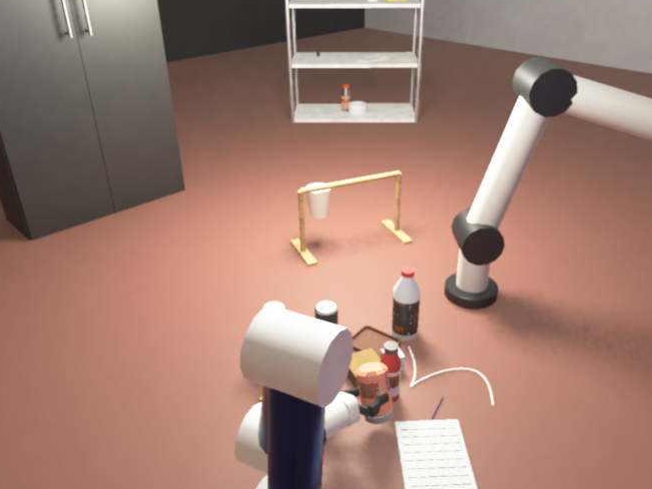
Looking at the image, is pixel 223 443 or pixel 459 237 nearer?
pixel 223 443

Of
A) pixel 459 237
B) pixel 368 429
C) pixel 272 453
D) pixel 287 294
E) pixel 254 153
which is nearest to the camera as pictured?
pixel 272 453

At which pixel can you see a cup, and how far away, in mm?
(319,202), 1772 mm

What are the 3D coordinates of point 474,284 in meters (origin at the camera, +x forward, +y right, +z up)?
(1.546, 0.392, -0.106)

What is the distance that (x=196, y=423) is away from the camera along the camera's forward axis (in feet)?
4.038

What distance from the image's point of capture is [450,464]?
1.100m

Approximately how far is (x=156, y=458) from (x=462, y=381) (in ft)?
2.169

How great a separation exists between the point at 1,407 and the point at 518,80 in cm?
135.1

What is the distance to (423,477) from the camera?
1.080 metres

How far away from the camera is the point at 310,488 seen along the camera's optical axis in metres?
0.860

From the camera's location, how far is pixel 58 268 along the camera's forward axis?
1783mm

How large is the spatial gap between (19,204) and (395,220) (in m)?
1.185

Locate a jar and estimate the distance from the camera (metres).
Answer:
(374, 388), 1.141 metres

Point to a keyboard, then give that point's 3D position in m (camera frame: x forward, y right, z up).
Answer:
(439,481), at (1.071, 0.207, -0.430)

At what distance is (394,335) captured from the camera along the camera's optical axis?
4.777 feet

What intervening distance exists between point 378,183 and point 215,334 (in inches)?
41.24

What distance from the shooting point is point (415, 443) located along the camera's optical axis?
1.145 meters

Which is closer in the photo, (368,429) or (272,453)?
(272,453)

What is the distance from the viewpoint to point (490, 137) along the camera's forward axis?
273.7cm

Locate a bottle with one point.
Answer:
[405, 306]

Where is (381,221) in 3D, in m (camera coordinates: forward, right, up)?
(1.986, 0.189, 0.079)
